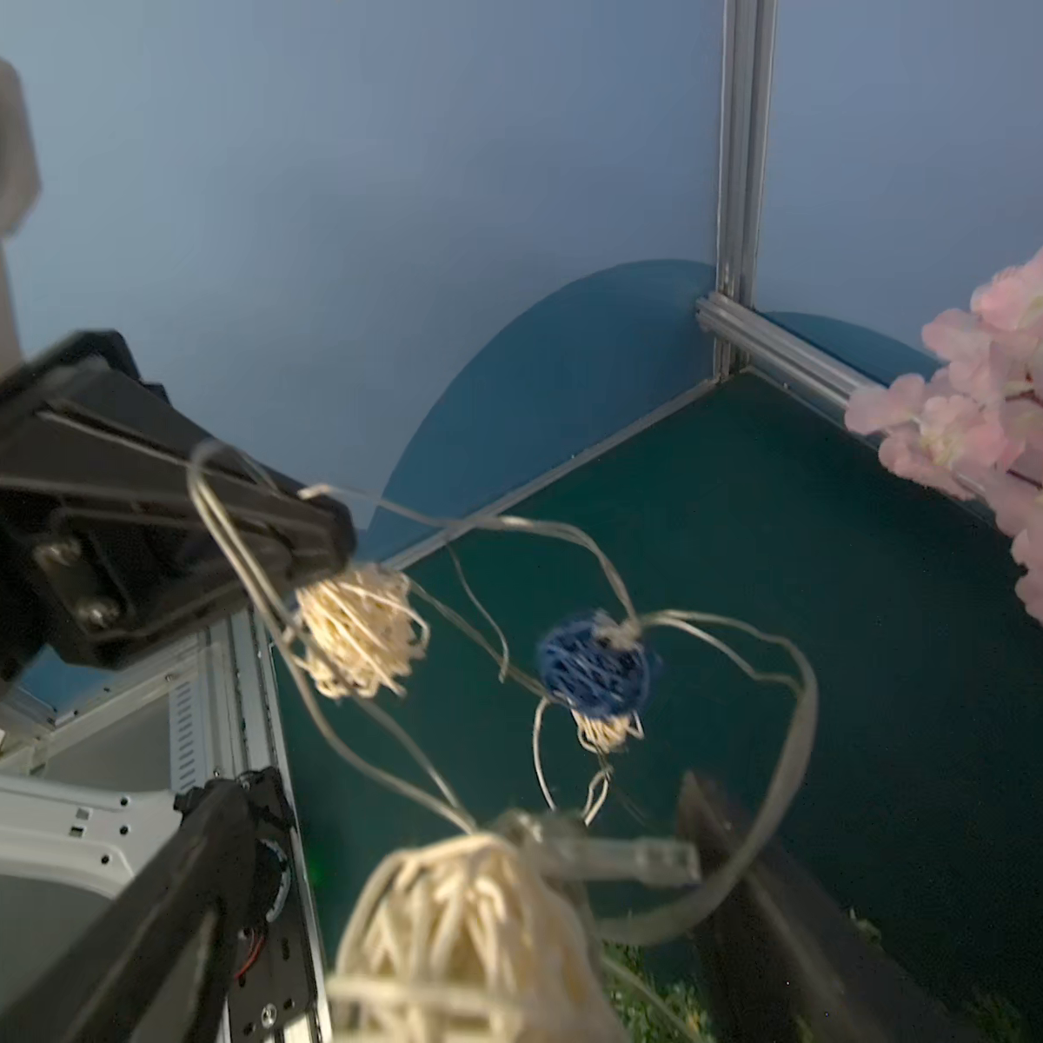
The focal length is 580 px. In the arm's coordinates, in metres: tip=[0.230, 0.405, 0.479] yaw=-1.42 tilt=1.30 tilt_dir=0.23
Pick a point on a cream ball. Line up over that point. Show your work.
Cream ball: pixel (464, 938)
Where the gripper would land: below the image
Offset right in the image: about 0.000 m
Offset up in the image: about -0.016 m (measured parallel to the ground, though from here the point appears above the landing spot)
Image right, in the arm's axes = (cos(yaw), sin(yaw)) = (cos(-1.42), sin(-1.42)) = (0.150, -0.989)
Image up, in the arm's axes = (-sin(yaw), cos(yaw)) = (0.989, 0.150)
Move = offset right * image right + offset up * image up = 0.000 * (0.150, -0.989) + (-0.016) * (0.989, 0.150) = (-0.016, -0.002) m
Goal = tip + move = (0.230, 0.405) + (-0.016, -0.002) = (0.214, 0.403) m
Length of the move = sqrt((-0.016)^2 + (-0.002)^2) = 0.016 m
Lined up already (within 0.02 m)? 0.016 < 0.02, so yes
